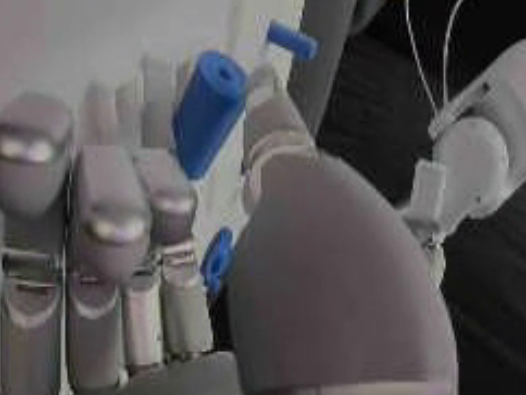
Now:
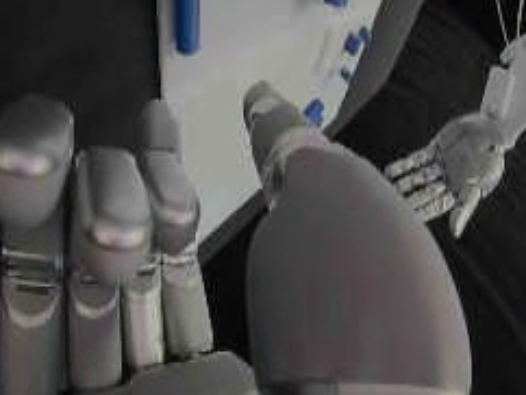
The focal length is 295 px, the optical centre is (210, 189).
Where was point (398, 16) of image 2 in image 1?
[314, 90]
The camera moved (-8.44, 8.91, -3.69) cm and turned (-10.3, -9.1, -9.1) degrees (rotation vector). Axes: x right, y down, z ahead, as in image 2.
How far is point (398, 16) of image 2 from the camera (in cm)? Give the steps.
Match in image 1: (314, 90)
Lens distortion: too large to triangulate
Estimated depth ≈ 51.1 cm
